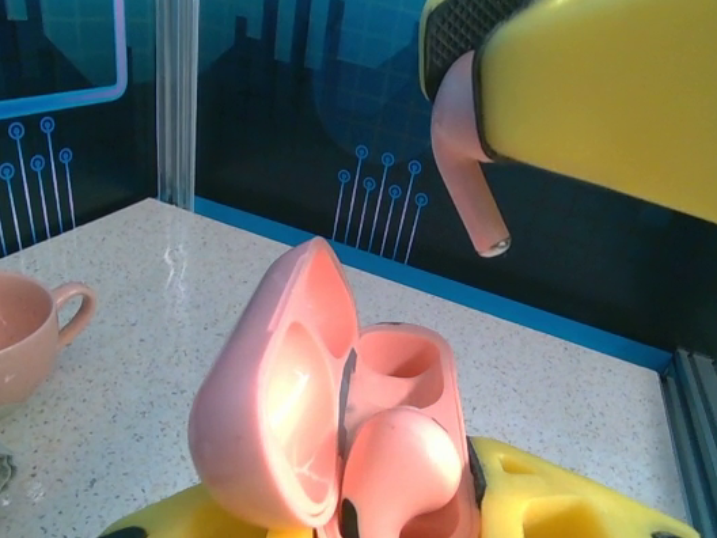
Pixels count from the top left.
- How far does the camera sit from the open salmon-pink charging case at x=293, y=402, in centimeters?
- 6.6 cm
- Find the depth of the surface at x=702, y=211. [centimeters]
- 6.3 cm
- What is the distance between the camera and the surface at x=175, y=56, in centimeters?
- 70.7 cm
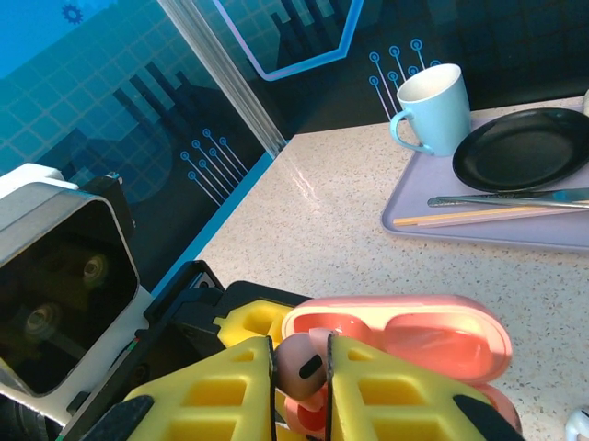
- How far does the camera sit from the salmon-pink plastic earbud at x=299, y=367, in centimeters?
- 8.1 cm
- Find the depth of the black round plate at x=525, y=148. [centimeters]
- 43.1 cm
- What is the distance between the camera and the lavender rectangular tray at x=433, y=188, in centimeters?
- 48.1 cm
